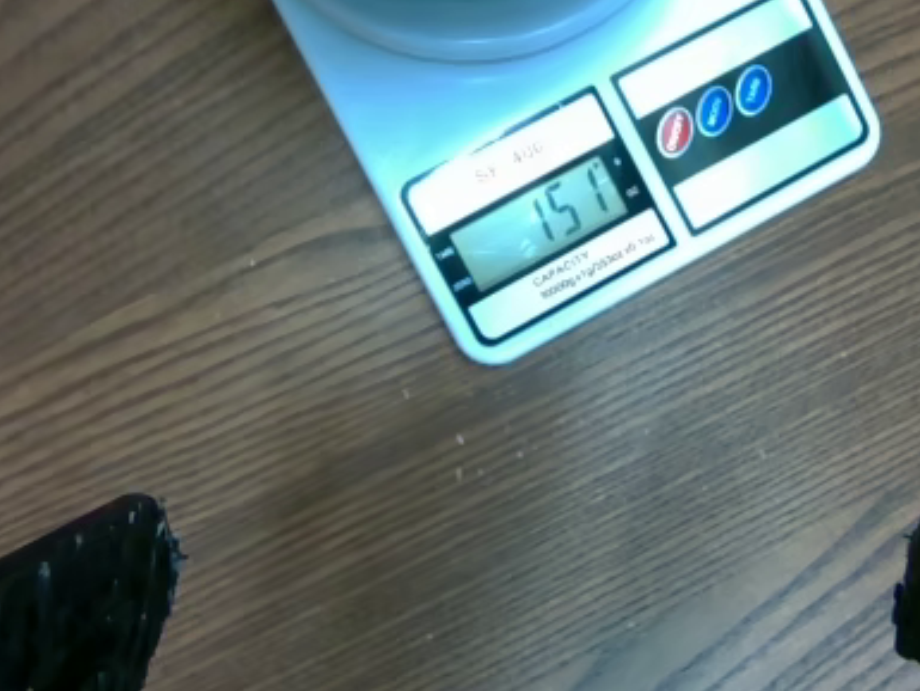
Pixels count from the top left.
A grasp on the display located at (567, 206) requires a jaw opening of about 0.8 inches.
Lengthwise, the display located at (567, 206) comes in at around 2.0 inches.
From where the picture was taken, the white scale located at (589, 123) is about 9.3 inches away.
